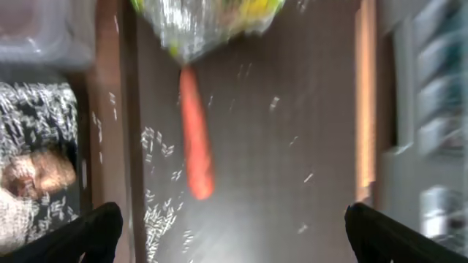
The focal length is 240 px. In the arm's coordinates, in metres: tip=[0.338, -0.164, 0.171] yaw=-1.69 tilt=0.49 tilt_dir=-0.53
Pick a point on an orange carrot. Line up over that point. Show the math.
Orange carrot: at (195, 139)
Spot straight below the gripper: (204, 162)
Error right in the picture ≈ -0.009 m
Error up in the picture ≈ 0.024 m
Picture right, in the arm's axes = (cos(yaw), sin(yaw)) = (cos(-1.69), sin(-1.69)) = (-0.119, -0.993)
Picture up, in the arm's axes = (-sin(yaw), cos(yaw)) = (0.993, -0.119)
Move = error right × picture right + error up × picture up = -0.009 × (-0.119, -0.993) + 0.024 × (0.993, -0.119) = (0.025, 0.006) m
Goal = tip + move = (0.338, -0.164) + (0.025, 0.006) = (0.363, -0.158) m
Length of the move = √(0.025² + 0.006²) = 0.026 m
Lined up before the move (within 0.02 m)? 0.026 ≥ 0.02, so no
